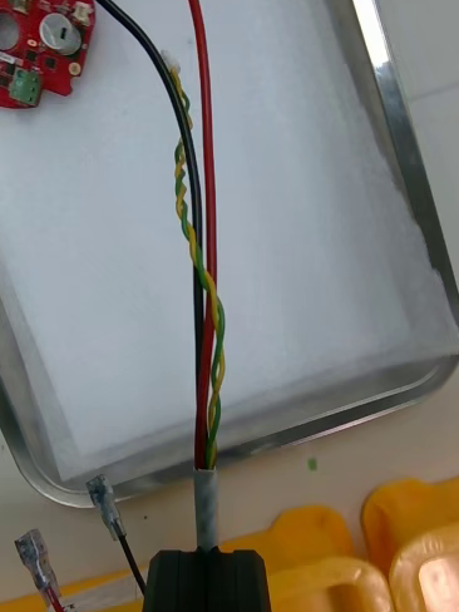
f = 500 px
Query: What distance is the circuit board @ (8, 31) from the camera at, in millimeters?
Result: About 260 millimeters.
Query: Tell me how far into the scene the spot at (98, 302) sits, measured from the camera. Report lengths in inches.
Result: About 11.2 inches.
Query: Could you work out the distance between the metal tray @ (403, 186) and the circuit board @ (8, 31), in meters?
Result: About 0.223 meters.
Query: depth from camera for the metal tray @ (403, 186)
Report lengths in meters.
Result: About 0.262 meters.
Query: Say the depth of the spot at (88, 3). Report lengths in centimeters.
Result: About 25.4 centimeters.
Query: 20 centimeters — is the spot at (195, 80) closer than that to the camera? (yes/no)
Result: No.
